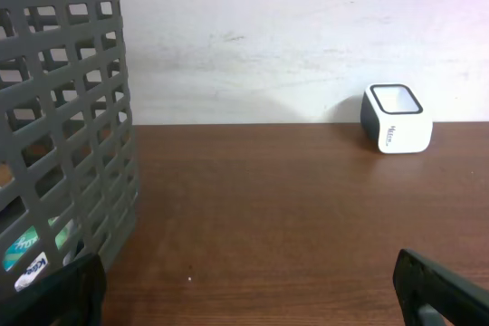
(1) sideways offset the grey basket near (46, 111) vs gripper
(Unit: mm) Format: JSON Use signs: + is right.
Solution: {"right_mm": -121}
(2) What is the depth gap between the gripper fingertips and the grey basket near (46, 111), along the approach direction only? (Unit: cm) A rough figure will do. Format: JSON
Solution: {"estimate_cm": 10}
